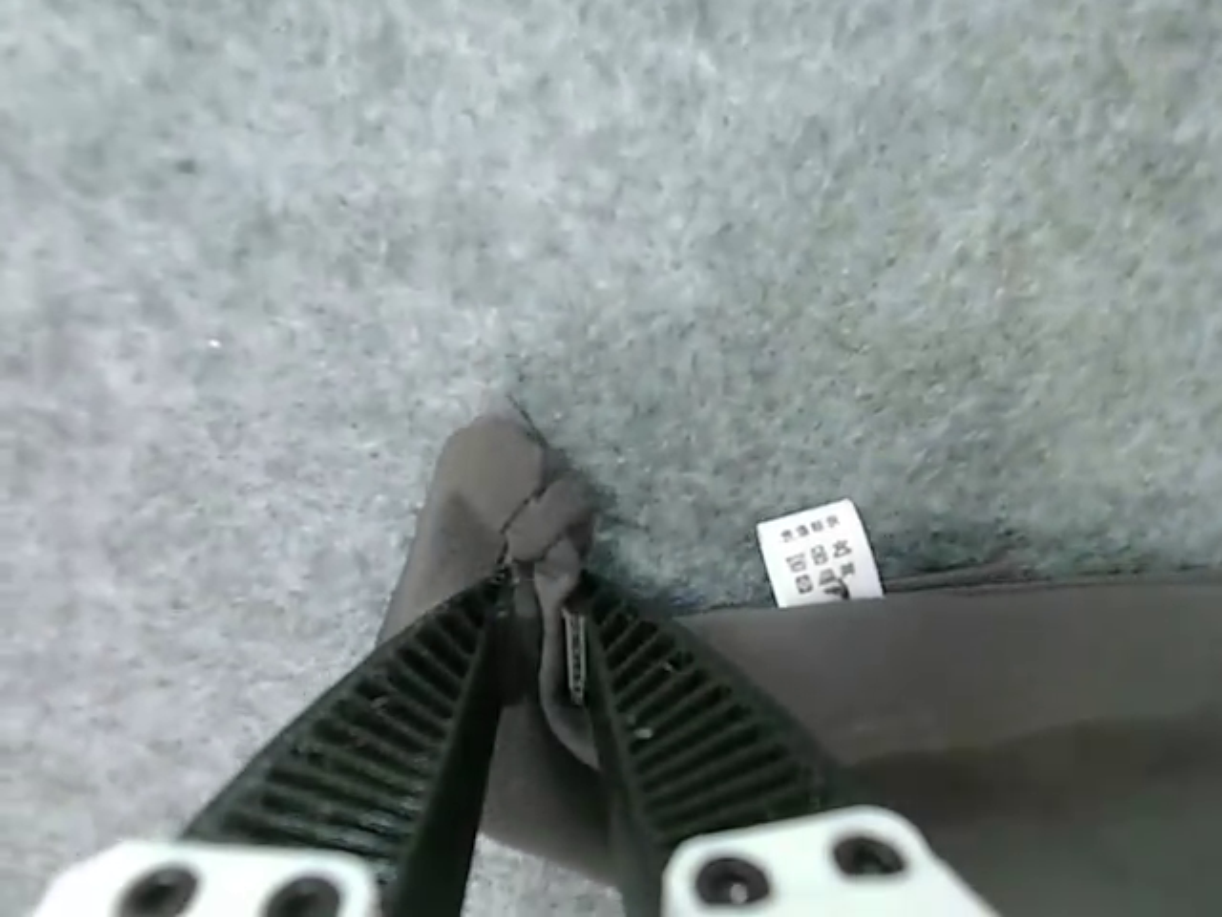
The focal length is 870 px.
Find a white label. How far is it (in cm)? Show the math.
Location: (821, 553)
Endpoints: (766, 574), (871, 545)
Apparent size = sqrt((871 - 766)^2 + (574 - 545)^2) = 109 px
Actual size ≈ 1.6 cm
Depth = focal length * actual size / apparent size = 870 * 1.6 / 109 = 12.8 cm
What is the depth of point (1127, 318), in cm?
11.8
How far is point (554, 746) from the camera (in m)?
0.126
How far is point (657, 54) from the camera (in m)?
0.105
